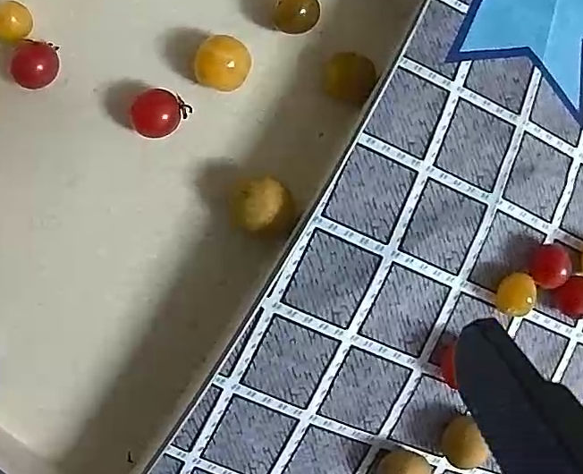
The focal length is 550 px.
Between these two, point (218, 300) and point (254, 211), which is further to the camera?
point (218, 300)

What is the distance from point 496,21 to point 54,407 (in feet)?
0.96

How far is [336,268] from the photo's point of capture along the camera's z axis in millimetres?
252

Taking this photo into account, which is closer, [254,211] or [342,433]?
[254,211]

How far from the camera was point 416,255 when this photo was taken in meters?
0.25

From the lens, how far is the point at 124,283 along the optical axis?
24.0cm

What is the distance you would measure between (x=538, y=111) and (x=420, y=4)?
3.45 inches

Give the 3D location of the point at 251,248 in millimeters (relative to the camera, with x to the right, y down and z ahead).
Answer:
(-18, 5, 245)

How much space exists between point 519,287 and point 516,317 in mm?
24

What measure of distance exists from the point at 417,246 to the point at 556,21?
14.7 centimetres

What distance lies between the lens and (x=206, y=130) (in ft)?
0.79

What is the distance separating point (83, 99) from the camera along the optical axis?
0.771 ft

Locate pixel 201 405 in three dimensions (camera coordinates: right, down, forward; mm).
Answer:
(-40, 80, 249)

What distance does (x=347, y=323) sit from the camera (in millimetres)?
253

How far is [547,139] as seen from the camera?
0.854 feet

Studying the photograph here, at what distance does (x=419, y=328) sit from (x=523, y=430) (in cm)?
17.5

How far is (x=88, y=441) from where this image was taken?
0.24 meters

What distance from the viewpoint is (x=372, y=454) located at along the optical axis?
257 millimetres

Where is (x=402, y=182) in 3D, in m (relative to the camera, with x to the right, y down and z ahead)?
(0.052, -0.024, 0.254)

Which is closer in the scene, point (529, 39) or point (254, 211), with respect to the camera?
point (254, 211)

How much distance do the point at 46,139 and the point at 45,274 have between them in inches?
2.48
